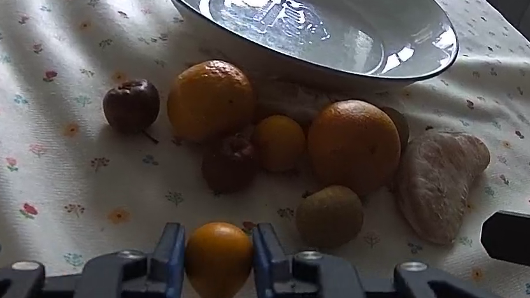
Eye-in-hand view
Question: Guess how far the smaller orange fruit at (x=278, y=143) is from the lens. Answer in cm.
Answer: Roughly 20.5 cm.

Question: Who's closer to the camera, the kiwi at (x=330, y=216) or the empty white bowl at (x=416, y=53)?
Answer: The kiwi.

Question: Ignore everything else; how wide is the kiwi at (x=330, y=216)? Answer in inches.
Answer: Roughly 1.1 in.

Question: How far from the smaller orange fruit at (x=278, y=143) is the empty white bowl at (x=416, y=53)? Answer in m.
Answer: Roughly 0.148 m.

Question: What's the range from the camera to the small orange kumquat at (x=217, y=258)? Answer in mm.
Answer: Roughly 127 mm.

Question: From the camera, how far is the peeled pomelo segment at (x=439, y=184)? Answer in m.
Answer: Roughly 0.208 m.

